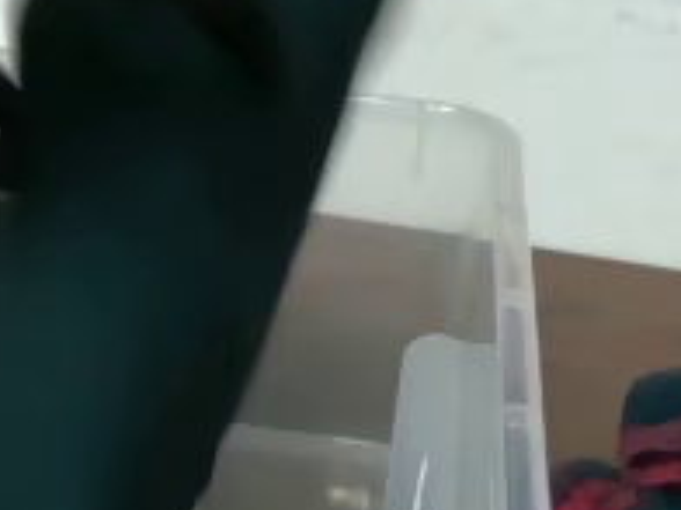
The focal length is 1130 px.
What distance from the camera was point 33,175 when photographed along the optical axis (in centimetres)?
21.5

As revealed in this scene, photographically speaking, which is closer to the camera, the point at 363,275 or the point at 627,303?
the point at 363,275

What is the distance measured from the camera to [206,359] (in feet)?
0.688

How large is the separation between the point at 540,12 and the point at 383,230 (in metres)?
0.252

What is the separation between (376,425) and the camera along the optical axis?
40.2cm

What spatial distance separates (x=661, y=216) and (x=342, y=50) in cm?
43.0

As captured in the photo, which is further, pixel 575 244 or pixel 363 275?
pixel 575 244

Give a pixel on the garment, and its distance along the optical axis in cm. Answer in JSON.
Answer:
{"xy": [112, 352], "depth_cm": 20.2}

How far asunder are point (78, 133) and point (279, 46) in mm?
40

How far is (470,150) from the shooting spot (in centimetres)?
35.8

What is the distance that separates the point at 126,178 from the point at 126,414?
1.69 inches

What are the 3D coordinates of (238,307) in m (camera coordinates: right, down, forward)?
(-0.019, 0.010, 0.214)

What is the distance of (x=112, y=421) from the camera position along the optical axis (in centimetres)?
20.0

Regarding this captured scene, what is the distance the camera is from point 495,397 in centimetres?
22.3

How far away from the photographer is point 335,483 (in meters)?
0.391

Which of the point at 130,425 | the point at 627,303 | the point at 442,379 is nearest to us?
the point at 130,425

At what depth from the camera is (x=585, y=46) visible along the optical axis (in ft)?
1.909

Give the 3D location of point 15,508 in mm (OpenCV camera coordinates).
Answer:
(-56, 44, 193)
